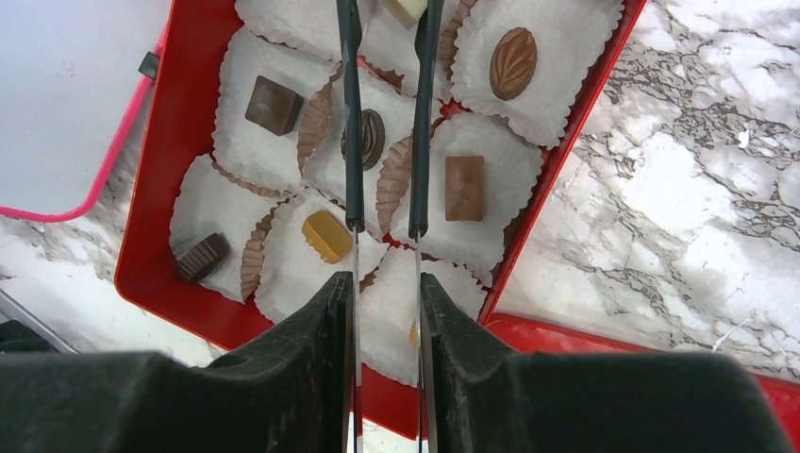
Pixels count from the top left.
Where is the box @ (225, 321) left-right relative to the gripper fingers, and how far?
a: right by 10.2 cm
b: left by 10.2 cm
b

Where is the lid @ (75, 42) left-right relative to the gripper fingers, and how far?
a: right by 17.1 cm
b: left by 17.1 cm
b

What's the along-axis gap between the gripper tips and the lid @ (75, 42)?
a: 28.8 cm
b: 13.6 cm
b

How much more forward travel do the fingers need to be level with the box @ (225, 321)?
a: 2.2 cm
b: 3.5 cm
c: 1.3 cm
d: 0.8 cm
b

